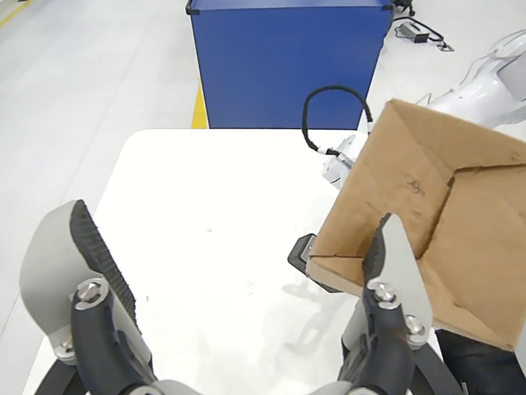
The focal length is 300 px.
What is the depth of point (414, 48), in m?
2.385
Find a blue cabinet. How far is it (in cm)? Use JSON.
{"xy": [289, 52], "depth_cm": 99.0}
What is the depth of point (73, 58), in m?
2.404
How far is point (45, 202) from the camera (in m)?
1.495
